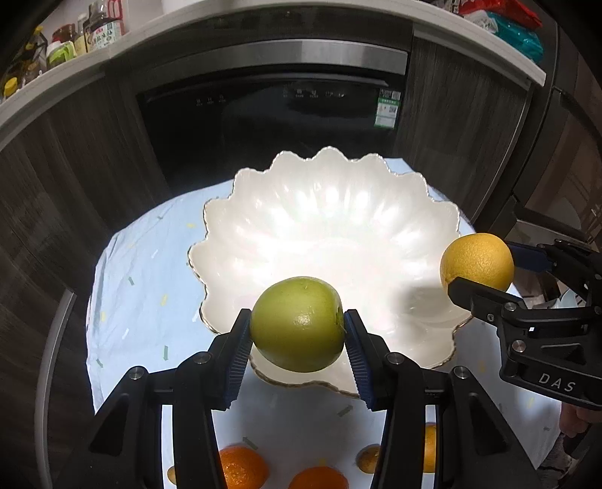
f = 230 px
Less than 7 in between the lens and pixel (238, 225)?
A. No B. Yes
A. No
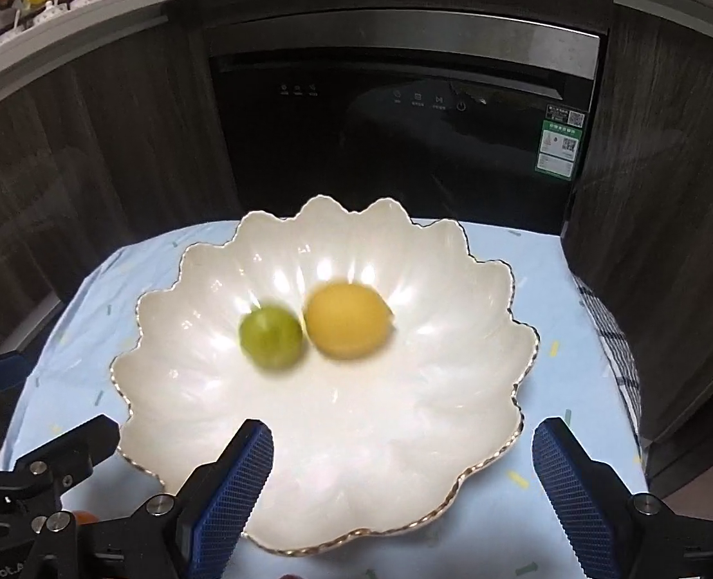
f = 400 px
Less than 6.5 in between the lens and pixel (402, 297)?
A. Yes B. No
B. No
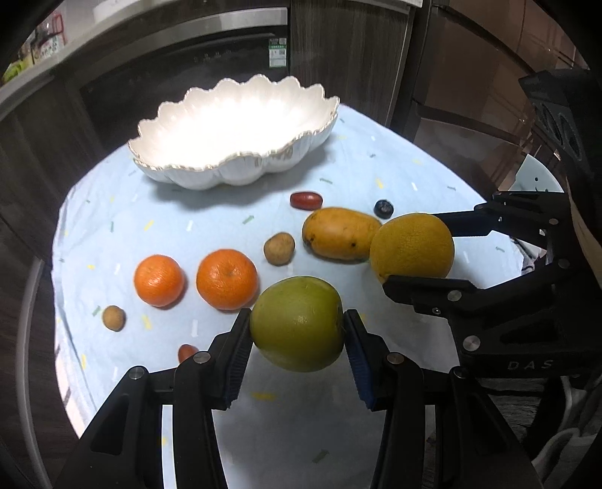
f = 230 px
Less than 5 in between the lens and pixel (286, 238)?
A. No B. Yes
A. No
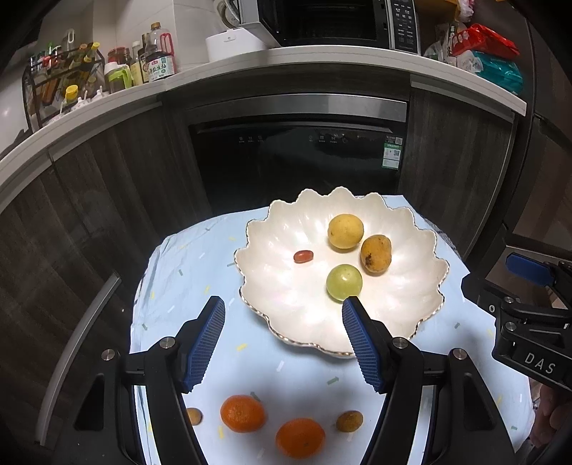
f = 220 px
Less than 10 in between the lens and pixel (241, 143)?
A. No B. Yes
A. No
